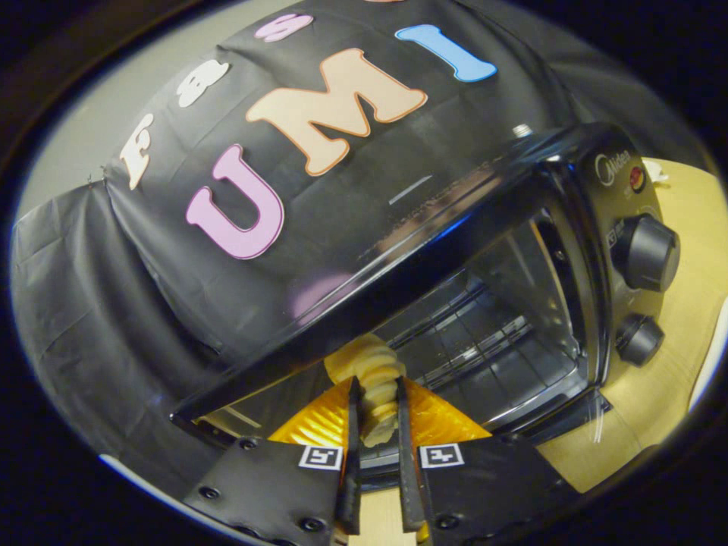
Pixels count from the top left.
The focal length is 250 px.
I'd like the distance from the camera to pixel 585,221.
(a) 0.09 meters
(b) 0.15 meters
(c) 0.06 meters
(d) 0.23 meters
c

Need depth of pixel 475,106 from the camera.
(a) 0.22 meters
(b) 0.44 meters
b

distance from camera to pixel 342,401?
(a) 0.15 meters
(b) 0.04 meters
(c) 0.10 meters
(d) 0.06 meters
c

Range to pixel 484,205?
(a) 0.03 meters
(b) 0.07 meters
(c) 0.14 meters
(d) 0.29 meters
b

